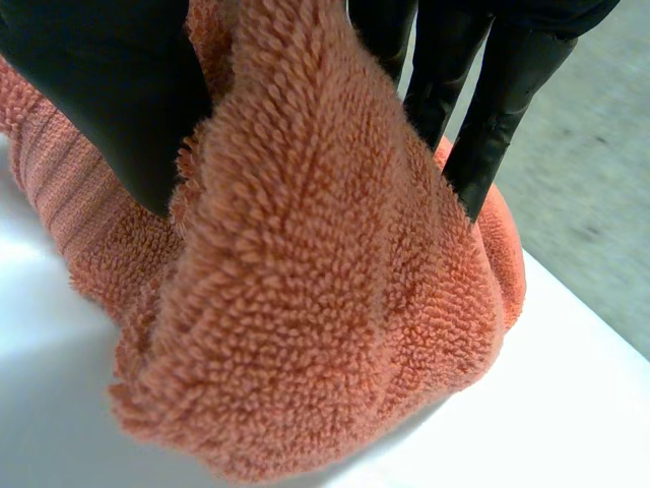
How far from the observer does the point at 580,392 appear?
0.921 feet

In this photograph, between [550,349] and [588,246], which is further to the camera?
[588,246]

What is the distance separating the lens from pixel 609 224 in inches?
20.37

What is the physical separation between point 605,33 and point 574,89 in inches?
2.83

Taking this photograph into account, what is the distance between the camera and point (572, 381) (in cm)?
28.7

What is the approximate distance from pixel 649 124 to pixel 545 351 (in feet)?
1.228

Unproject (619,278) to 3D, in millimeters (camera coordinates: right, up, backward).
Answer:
(388, -49, -516)

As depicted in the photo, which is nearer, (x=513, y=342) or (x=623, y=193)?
(x=513, y=342)

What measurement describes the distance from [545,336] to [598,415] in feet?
0.236

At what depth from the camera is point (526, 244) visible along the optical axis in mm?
575

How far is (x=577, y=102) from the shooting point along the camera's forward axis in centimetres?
52.7

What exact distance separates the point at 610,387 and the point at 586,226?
10.82 inches

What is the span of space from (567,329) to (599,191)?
0.241 metres

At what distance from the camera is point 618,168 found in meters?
0.508

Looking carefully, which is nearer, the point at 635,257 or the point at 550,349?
the point at 550,349

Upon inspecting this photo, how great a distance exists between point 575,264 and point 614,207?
0.288 ft

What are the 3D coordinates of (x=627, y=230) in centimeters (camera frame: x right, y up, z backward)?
(39.2, 1.3, -50.8)

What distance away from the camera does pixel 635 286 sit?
50.8 centimetres

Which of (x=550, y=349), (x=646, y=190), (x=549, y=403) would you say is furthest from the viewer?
(x=646, y=190)

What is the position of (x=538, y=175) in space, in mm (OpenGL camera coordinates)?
(307, 92, -561)

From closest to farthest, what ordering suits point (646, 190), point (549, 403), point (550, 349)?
1. point (549, 403)
2. point (550, 349)
3. point (646, 190)

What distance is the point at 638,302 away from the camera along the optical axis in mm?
507

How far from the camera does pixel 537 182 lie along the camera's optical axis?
563 millimetres
